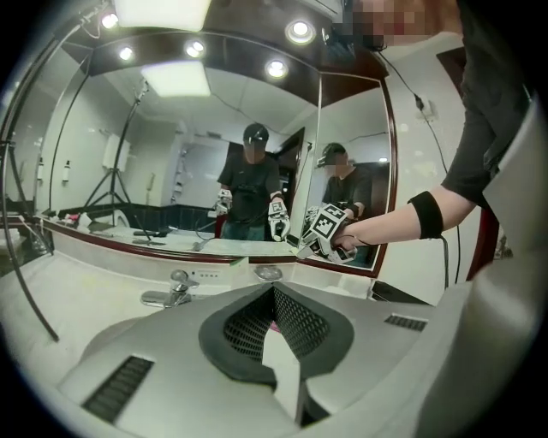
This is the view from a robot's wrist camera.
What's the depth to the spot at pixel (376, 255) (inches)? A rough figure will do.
18
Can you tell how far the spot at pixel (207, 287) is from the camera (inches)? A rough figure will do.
16
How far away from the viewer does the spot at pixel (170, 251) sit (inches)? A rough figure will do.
14
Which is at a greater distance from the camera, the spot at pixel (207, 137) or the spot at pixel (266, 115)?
spot at pixel (207, 137)
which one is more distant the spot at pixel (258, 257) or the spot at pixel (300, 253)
spot at pixel (258, 257)
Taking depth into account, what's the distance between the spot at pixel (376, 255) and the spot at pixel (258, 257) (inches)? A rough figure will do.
20
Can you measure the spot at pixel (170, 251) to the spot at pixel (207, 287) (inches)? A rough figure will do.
7
